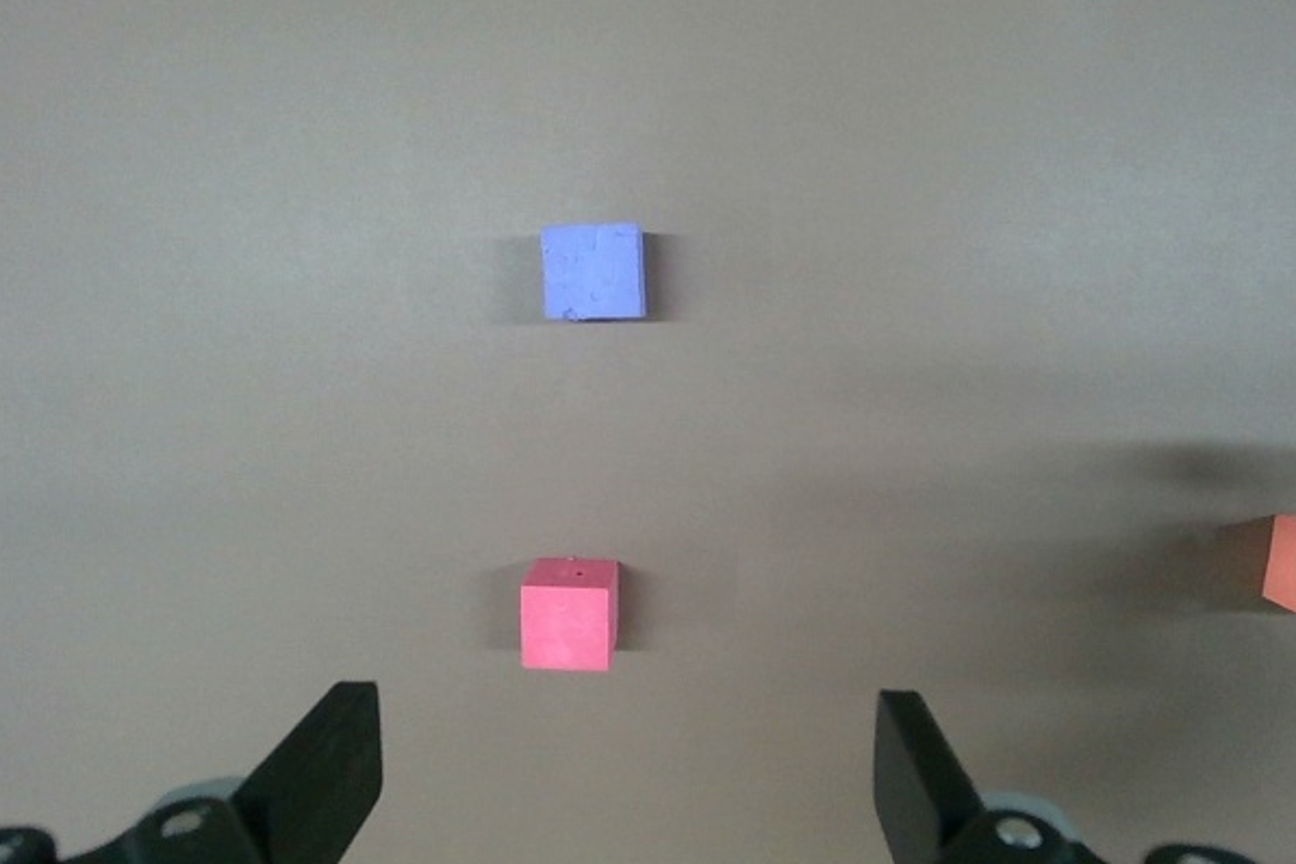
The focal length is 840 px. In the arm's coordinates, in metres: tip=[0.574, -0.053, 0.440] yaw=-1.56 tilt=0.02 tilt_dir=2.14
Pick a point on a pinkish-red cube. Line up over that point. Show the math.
Pinkish-red cube: at (569, 615)
Spot straight below the gripper: (680, 444)
Error right in the image ≈ -0.076 m
Error up in the image ≈ -0.107 m
Image right, in the arm's axes = (cos(yaw), sin(yaw)) = (cos(-1.56), sin(-1.56)) = (0.011, -1.000)
Image up, in the arm's axes = (-sin(yaw), cos(yaw)) = (1.000, 0.011)
Move = error right · image right + error up · image up = -0.076 · (0.011, -1.000) + (-0.107) · (1.000, 0.011) = (-0.108, 0.075) m
New position = tip + move = (0.574, -0.053) + (-0.108, 0.075) = (0.466, 0.022) m
Distance to move = √((-0.108)² + 0.075²) = 0.131 m
Lined up already (within 0.02 m)? 0.131 ≥ 0.02, so no
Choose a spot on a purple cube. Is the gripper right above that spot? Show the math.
Purple cube: at (591, 274)
Spot straight below the gripper: (680, 444)
Error right in the image ≈ -0.053 m
Error up in the image ≈ 0.118 m
Image right, in the arm's axes = (cos(yaw), sin(yaw)) = (cos(-1.56), sin(-1.56)) = (0.011, -1.000)
Image up, in the arm's axes = (-sin(yaw), cos(yaw)) = (1.000, 0.011)
Move = error right · image right + error up · image up = -0.053 · (0.011, -1.000) + 0.118 · (1.000, 0.011) = (0.117, 0.054) m
New position = tip + move = (0.574, -0.053) + (0.117, 0.054) = (0.691, 0.001) m
Distance to move = √(0.117² + 0.054²) = 0.129 m
Lined up (within 0.02 m)? 0.129 ≥ 0.02, so no
